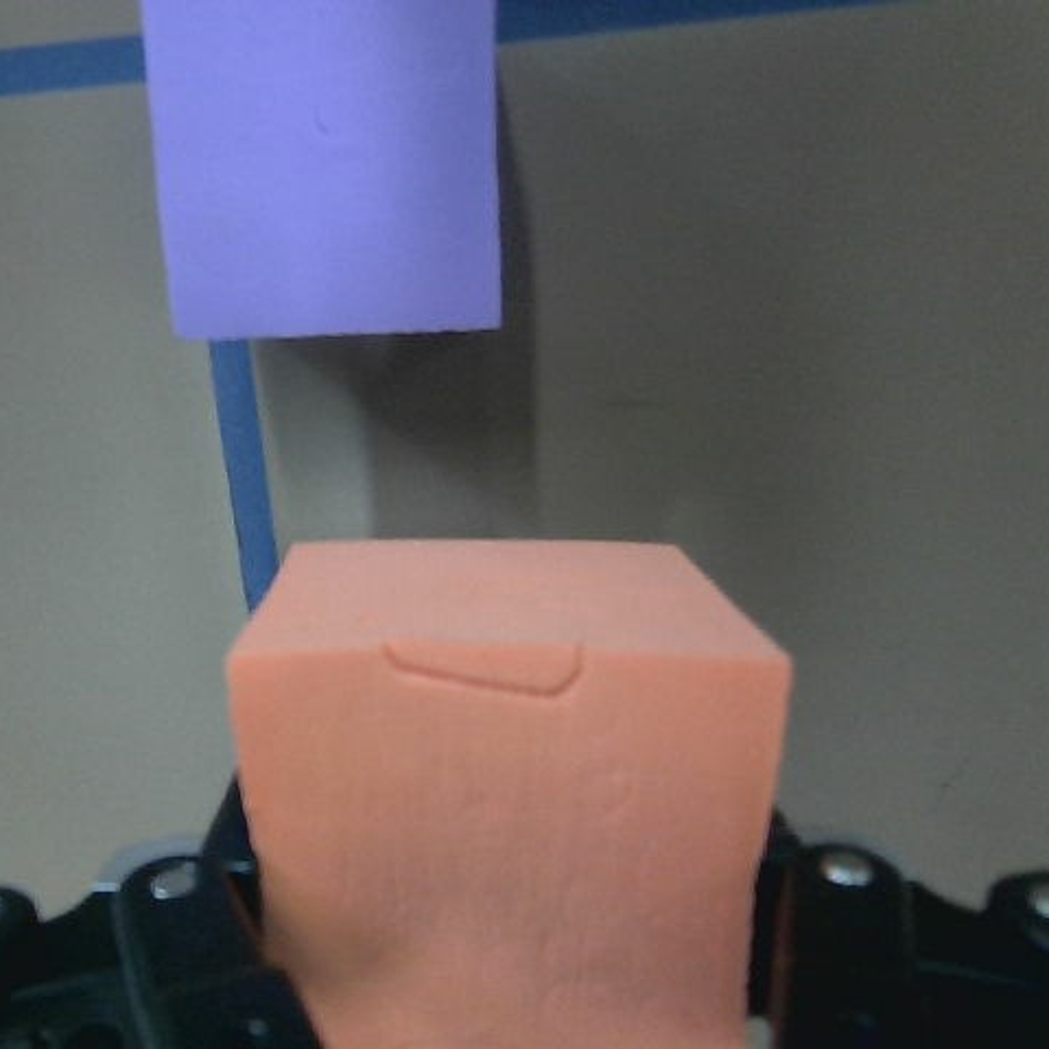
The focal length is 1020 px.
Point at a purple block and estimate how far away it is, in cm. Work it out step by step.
Pixel: (324, 130)
Endpoints: (156, 169), (495, 163)
Size in the image = √((495 - 156)² + (169 - 163)²) = 339 px
Real size ≈ 5.5 cm
Depth = focal length · real size / size in the image = 1020 · 5.5 / 339 = 16.5 cm
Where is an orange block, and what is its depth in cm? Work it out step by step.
Pixel: (510, 744)
Endpoints: (243, 795), (772, 795)
Size in the image = 772 - 243 = 529 px
Real size ≈ 5.9 cm
Depth = focal length · real size / size in the image = 1020 · 5.9 / 529 = 11.4 cm
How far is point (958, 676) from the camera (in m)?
0.25
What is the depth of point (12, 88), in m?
0.23
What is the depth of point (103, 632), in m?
0.27
